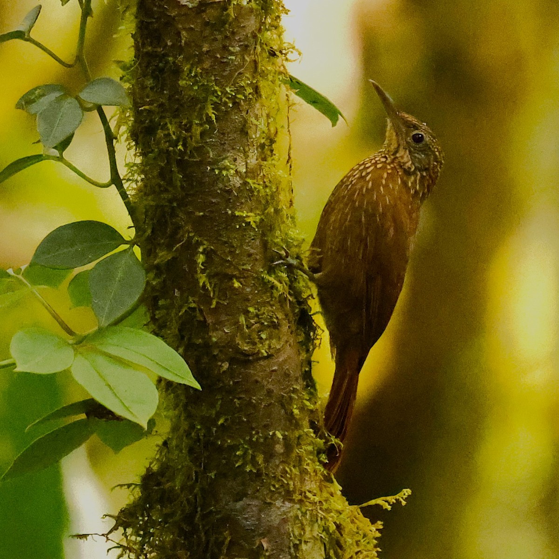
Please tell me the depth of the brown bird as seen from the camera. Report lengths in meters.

0.441

